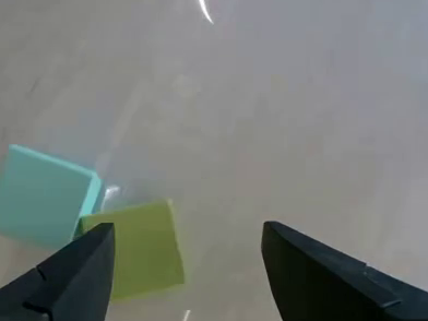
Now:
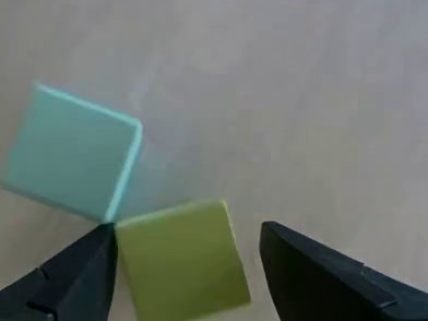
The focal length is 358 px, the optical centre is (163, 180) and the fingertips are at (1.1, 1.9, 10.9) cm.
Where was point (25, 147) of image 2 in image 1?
[0, 196]
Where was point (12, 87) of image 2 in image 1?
out of view
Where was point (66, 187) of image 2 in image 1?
[34, 226]
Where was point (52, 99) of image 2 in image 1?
[23, 157]
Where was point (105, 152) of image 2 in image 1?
[66, 197]
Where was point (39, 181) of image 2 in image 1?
[12, 222]
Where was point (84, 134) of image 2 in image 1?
[49, 184]
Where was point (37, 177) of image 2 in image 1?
[10, 219]
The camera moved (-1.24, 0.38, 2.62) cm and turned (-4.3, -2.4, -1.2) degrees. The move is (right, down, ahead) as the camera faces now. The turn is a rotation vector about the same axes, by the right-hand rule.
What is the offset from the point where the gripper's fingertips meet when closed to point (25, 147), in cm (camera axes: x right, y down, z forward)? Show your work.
In image 1: (0, 196)
Lens distortion: small
Without the rotation = (0, 196) rotated by (4.3, 2.4, 1.2) degrees = (18, 166)
Parallax in y = 166 - 147 = 19 px
Pixels from centre = 166 - 180 = -14 px
Depth = (focal length · move down - pixels from centre · move ahead) / parallax = (358 · 0.38 - (-14) · 2.62) / 19 = (136.04 - (-36.68)) / 19 = 172.72 / 19 = 9.1 cm
Right of the camera = (x - centre x) · depth / focal length = (25 - 163) · 9.1 / 358 = -3.5 cm
Down from the camera = (y - centre y) · depth / focal length = (147 - 180) · 9.1 / 358 = -0.8 cm
Offset = (right, down, depth) - fingertips = (-3.5, -0.8, 9.1) - (1.1, 1.9, 10.9) = (-4.6, -2.7, -1.8) cm
If I closed now, would that point be between the fingertips? no
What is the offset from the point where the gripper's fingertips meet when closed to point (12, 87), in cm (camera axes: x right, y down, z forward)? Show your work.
In image 1: out of view, so can't triangulate
Depth ≈ 12.1 cm
Right of the camera = (x - centre x) · depth / focal length = (12 - 163) · 12.1 / 358 = -5.1 cm
Down from the camera = (y - centre y) · depth / focal length = (87 - 180) · 12.1 / 358 = -3.1 cm
Offset = (right, down, depth) - fingertips = (-5.1, -3.1, 12.1) - (1.1, 1.9, 10.9) = (-6.2, -5.0, 1.2) cm
If I closed now, would that point be between the fingertips? no
